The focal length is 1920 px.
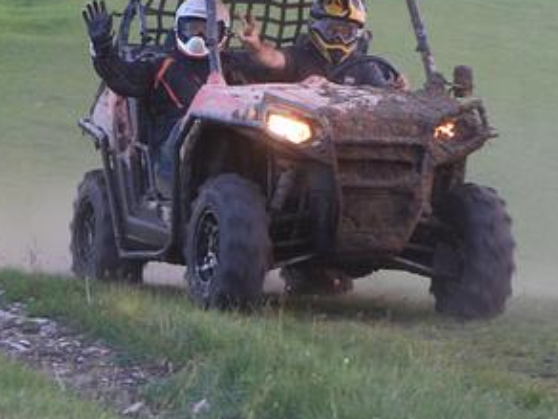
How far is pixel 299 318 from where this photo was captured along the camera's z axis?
482 inches

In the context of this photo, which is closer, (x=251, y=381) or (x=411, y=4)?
(x=251, y=381)

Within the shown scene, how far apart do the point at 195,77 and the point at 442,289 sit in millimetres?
2367

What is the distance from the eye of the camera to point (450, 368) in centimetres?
1035

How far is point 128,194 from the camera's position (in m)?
14.7

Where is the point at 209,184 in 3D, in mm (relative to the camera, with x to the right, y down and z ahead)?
(-456, -162, 12539)

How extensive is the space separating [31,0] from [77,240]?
23.9 meters

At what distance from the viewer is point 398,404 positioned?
890cm

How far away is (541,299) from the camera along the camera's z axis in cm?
1509

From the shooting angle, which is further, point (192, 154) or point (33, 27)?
point (33, 27)

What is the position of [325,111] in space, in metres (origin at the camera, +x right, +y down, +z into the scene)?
(0.29, -0.61, 11.98)

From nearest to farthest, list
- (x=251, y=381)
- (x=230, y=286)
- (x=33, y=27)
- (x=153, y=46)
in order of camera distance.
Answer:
(x=251, y=381), (x=230, y=286), (x=153, y=46), (x=33, y=27)

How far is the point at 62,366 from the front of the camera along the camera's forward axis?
10.9 metres

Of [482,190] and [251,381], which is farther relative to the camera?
[482,190]

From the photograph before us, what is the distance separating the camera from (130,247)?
14.8m

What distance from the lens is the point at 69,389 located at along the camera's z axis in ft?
32.8

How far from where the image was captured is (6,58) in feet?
113

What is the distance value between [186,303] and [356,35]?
8.03 feet

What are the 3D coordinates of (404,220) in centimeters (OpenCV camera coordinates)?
(80, 7, 1228)

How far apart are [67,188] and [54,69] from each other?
8.38 metres

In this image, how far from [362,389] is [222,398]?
0.82 meters

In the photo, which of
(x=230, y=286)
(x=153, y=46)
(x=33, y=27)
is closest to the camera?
(x=230, y=286)

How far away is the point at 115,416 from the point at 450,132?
158 inches
